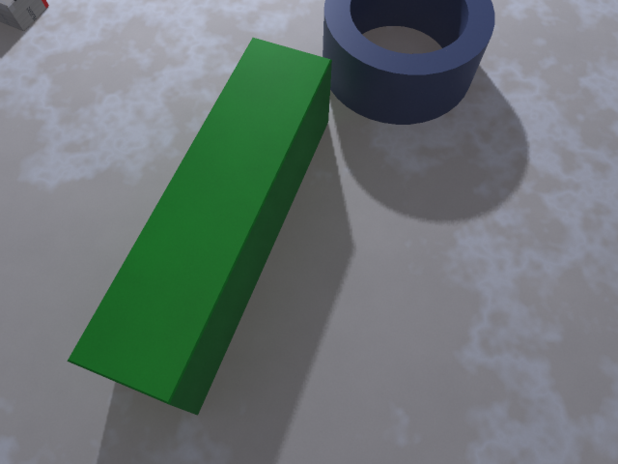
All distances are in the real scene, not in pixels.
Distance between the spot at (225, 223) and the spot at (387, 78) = 14.0 centimeters
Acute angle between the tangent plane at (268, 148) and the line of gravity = 90°
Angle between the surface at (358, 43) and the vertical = 90°
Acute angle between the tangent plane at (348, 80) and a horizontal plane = 90°
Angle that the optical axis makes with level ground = 65°
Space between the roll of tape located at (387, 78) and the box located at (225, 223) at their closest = 1.9 centimeters
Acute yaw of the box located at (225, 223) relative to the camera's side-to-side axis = 69°
